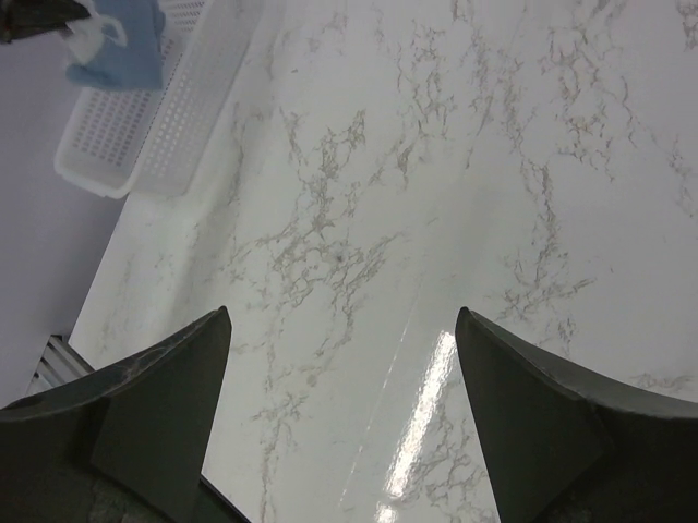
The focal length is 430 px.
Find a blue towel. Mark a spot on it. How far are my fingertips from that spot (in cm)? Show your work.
Where the fingertips would meet: pixel (341, 322), depth ≈ 14.9 cm
Blue towel: pixel (115, 44), depth ≈ 53.2 cm
Ahead = object depth − fingertip depth = 53.2 − 14.9 = 38.3 cm
Right of the fingertips ≈ -29.1 cm
Down from the fingertips ≈ -29.7 cm
Total distance = √(ahead² + right² + down²) = √(38.3² + (-29.1)² + (-29.7)²) = 56.5 cm
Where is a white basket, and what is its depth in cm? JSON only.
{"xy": [117, 136], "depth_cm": 74.1}
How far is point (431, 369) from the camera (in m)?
0.396
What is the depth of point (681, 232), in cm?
32.0
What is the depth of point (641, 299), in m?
0.323
